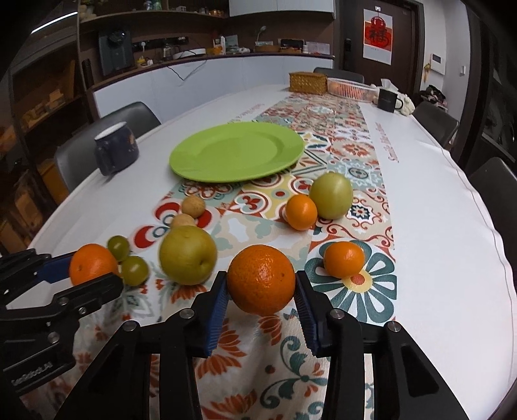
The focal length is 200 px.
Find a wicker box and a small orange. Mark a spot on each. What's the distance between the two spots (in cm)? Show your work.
Wicker box: at (304, 82), depth ≈ 71.9 cm
Small orange: at (261, 274), depth ≈ 9.7 cm
Offset across the image ≈ 68.1 cm
Depth offset = 71.9 - 9.7 = 62.2 cm
Straight-line distance = sqrt(offset across the image^2 + depth offset^2) = sqrt(68.1^2 + 62.2^2) = 92.2 cm
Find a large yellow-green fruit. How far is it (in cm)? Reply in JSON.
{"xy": [331, 191], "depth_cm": 18.7}
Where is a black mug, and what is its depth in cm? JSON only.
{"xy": [388, 98], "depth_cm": 59.6}
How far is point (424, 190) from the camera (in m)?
0.25
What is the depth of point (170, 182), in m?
0.28
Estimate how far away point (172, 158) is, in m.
0.29
